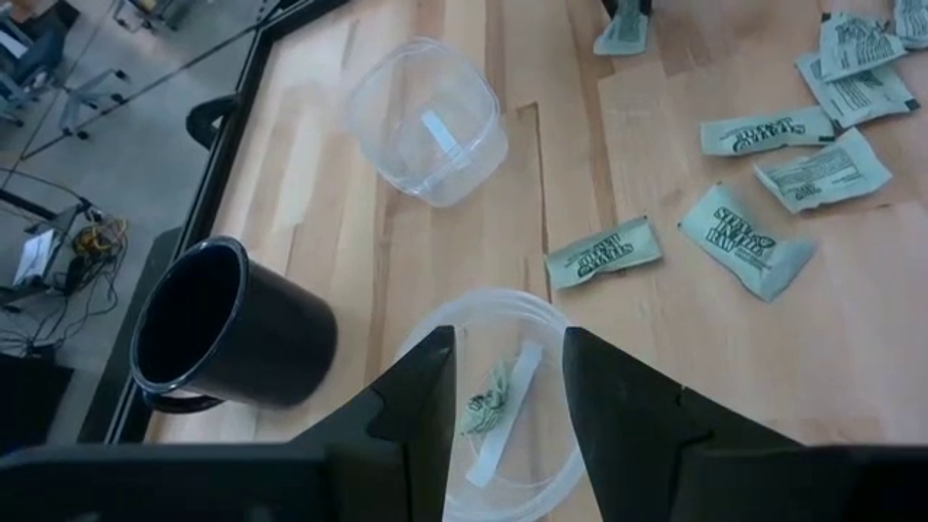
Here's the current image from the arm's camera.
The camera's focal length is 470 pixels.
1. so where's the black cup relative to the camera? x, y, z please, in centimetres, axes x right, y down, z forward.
[-13.1, 4.0, 26.2]
